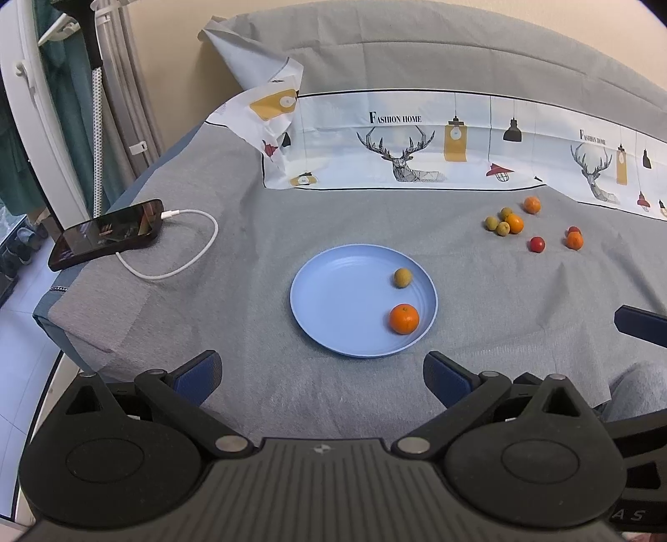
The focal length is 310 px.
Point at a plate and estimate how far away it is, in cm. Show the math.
Pixel: (344, 294)
Opposite edges: (290, 301), (437, 301)
Span in the image = 437 - 290 = 147 px
Actual span ≈ 19.3 cm
Depth = focal length * actual span / span in the image = 310 * 19.3 / 147 = 40.7 cm
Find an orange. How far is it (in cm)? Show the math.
Pixel: (404, 317)
Opposite edges: (404, 303), (404, 334)
Span in the image = 334 - 303 = 31 px
Actual span ≈ 3.8 cm
Depth = focal length * actual span / span in the image = 310 * 3.8 / 31 = 38.0 cm
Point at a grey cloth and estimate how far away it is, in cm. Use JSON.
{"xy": [517, 311], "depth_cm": 38.6}
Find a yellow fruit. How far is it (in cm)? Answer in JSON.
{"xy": [401, 277], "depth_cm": 42.2}
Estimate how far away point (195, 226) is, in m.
0.347
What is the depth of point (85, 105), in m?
0.524
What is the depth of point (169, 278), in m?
0.289
